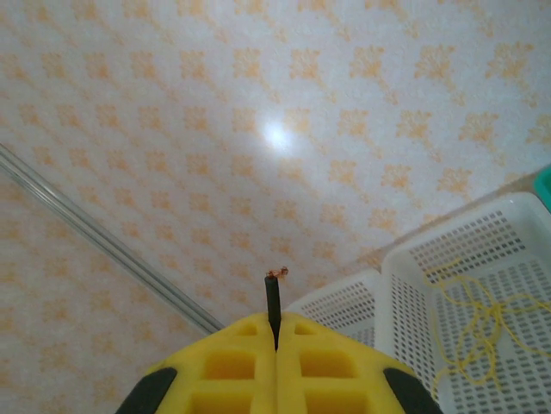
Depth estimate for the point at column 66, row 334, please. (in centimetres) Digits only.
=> 69.3
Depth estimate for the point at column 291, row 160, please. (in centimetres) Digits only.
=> 61.9
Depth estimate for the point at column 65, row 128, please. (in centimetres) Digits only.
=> 69.9
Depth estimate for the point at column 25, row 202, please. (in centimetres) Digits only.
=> 76.1
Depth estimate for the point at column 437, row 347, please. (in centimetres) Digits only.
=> 53.6
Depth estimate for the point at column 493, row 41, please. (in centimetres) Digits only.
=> 44.9
